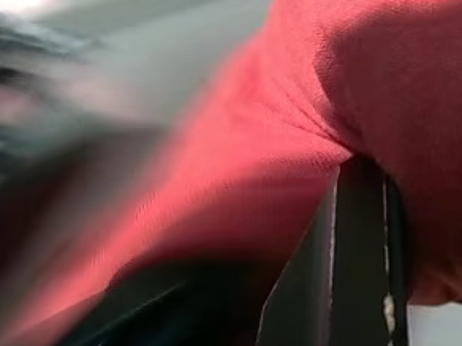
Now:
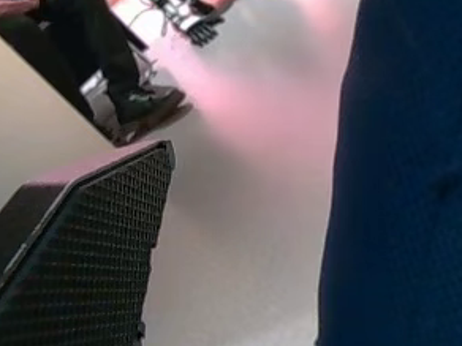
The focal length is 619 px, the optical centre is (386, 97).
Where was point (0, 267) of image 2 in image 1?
on the gripper
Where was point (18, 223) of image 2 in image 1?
on the gripper
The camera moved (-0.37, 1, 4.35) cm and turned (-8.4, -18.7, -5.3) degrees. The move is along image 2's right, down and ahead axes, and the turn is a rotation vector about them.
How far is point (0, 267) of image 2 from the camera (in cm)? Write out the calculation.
In image 1: it moves with the camera, so can't triangulate
Estimated depth ≈ 6.6 cm
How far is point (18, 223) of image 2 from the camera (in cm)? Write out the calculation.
In image 1: it moves with the camera, so can't triangulate
Estimated depth ≈ 7.3 cm
